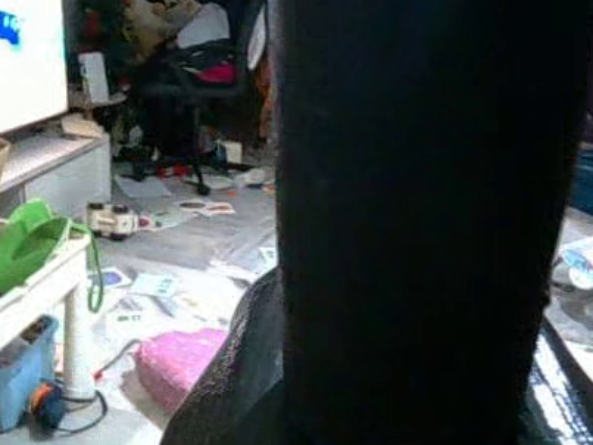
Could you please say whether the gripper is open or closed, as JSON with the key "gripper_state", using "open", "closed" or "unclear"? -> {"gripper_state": "unclear"}
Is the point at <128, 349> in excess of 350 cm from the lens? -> No.
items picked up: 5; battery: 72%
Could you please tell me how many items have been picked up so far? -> So far, 5 items have been picked up.
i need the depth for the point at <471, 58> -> 5.6 cm.
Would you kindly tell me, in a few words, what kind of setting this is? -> A cluttered, messy indoor room
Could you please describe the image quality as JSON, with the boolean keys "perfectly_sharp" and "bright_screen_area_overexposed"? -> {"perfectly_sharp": false, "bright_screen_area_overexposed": true}
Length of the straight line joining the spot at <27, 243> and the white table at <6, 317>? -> 21.7 cm.
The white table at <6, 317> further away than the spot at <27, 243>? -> No.
